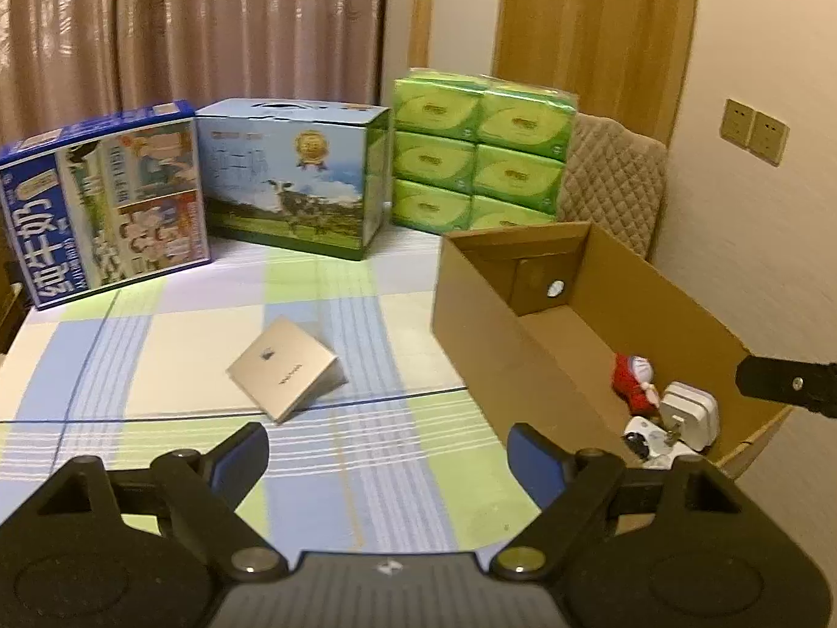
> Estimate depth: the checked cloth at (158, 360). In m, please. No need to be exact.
Around 0.46 meters.
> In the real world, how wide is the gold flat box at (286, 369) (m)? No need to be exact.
Around 0.09 meters.
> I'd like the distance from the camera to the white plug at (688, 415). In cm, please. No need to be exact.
Around 36 centimeters.
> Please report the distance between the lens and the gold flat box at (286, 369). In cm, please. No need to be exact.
Around 43 centimeters.
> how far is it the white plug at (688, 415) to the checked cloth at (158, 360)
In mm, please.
Around 552 millimeters.
